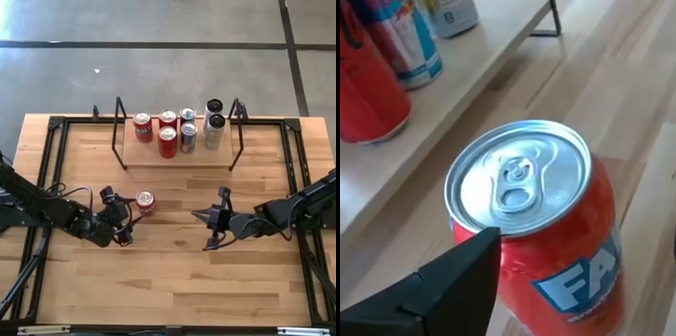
[INFO] farther of point (x=600, y=137) and the can at (x=533, y=234): point (x=600, y=137)
[INFO] point (x=597, y=26) camera range (meters): 0.436
[INFO] distance between point (x=600, y=137) and the can at (x=533, y=234) (meters): 0.211
